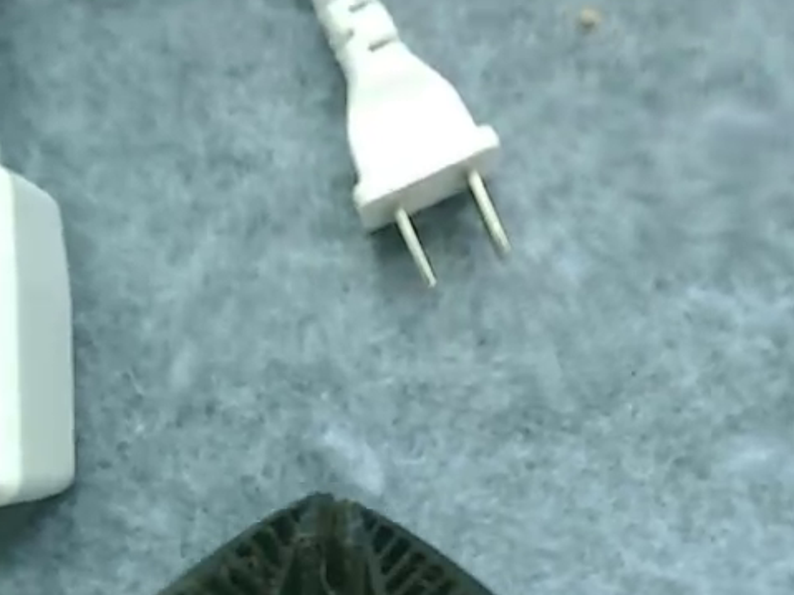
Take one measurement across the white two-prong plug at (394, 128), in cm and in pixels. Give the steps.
True size ≈ 1.9 cm
Opposite edges: (348, 138), (470, 113)
Size in pixels = √((470 - 348)² + (138 - 113)²) = 125 px
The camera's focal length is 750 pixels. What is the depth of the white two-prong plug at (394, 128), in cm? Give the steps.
Depth = focal length × true size / size in pixels = 750 × 1.9 / 125 = 11.4 cm
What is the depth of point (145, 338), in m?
0.126
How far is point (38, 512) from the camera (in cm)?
12.5
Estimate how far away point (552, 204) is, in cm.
12.4
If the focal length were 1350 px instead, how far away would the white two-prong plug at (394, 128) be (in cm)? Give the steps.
Depth = focal length × true size / size in pixels = 1350 × 1.9 / 125 = 20.5 cm
